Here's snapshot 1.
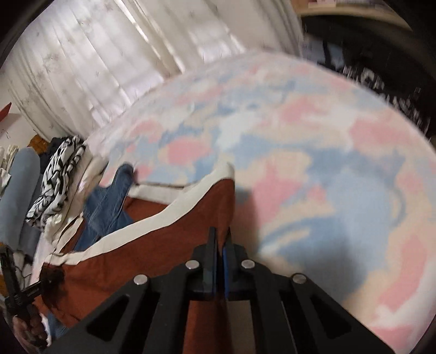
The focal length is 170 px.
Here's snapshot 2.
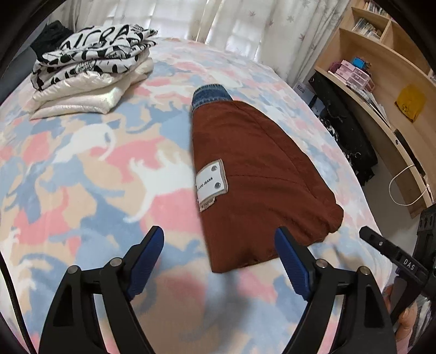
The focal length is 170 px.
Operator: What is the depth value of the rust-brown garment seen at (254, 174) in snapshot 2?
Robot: About 8.4 in
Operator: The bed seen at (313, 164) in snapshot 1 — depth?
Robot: About 7.4 in
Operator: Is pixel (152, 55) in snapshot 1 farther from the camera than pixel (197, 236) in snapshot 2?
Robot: Yes
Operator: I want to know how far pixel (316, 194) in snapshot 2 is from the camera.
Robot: About 10.7 in
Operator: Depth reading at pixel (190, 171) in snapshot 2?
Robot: About 10.2 in
